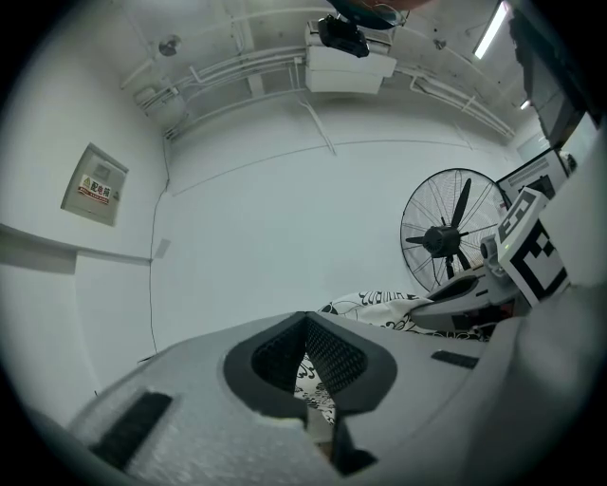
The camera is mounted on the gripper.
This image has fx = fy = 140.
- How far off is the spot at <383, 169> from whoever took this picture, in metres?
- I'd estimate 1.147 metres.
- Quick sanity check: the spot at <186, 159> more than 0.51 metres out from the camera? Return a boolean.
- true
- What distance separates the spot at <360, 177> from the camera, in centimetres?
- Roughly 113.3 centimetres.
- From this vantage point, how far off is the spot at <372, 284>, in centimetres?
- That's 95.6 centimetres.
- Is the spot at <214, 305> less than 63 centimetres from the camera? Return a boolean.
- false
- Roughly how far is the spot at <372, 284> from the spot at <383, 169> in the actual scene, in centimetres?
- About 103.2 centimetres, straight-line.
